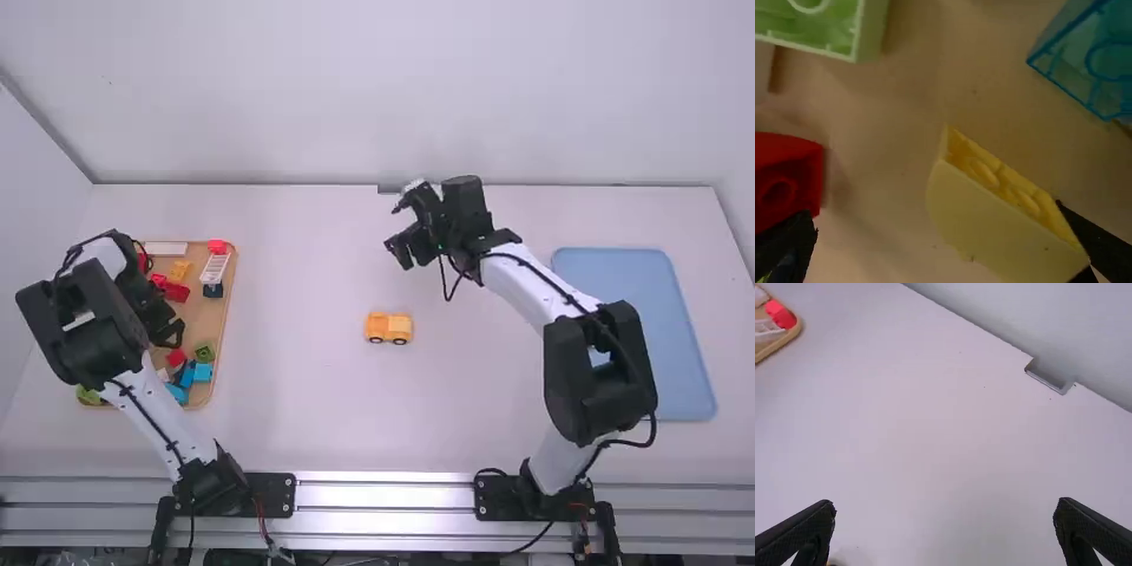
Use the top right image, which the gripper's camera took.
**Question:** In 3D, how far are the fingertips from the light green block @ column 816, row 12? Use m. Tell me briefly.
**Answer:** I estimate 0.078 m.

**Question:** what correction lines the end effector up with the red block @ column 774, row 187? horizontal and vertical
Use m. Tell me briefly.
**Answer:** Adjust 0.056 m to the left and 0.016 m up.

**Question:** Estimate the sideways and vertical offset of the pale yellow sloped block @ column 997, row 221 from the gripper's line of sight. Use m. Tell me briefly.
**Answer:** Go 0.017 m to the right and 0.021 m up.

